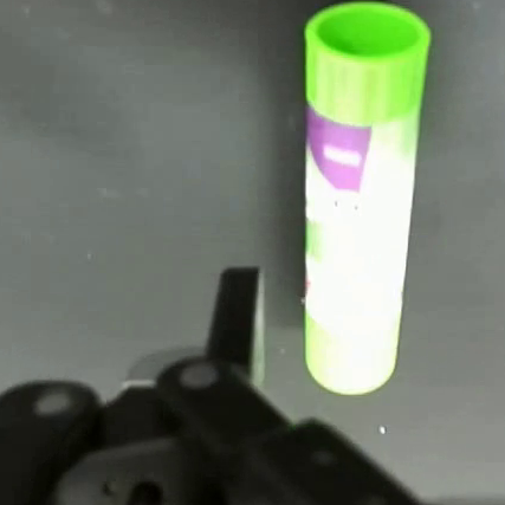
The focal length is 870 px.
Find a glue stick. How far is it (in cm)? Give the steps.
Location: (357, 219)
Opposite edges: (305, 198), (413, 198)
Size in pixels = 413 - 305 = 108 px
Physical size ~ 2.4 cm
Depth = focal length * physical size / size in pixels = 870 * 2.4 / 108 = 19.3 cm
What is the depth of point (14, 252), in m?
0.229
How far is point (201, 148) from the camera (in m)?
0.213
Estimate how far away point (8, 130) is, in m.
0.204
